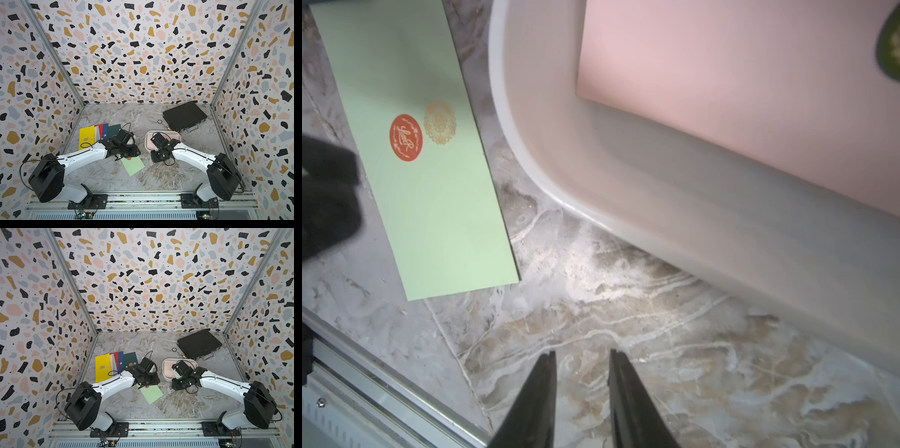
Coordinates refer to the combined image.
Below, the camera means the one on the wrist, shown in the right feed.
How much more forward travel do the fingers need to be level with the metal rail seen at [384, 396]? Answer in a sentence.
It's 8.3 cm.
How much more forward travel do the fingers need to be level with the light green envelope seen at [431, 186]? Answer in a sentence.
It's 11.0 cm.
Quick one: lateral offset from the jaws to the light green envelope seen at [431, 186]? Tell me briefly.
Close to 11.1 cm left.
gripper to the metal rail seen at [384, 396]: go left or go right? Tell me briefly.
Left, as far as I can tell.
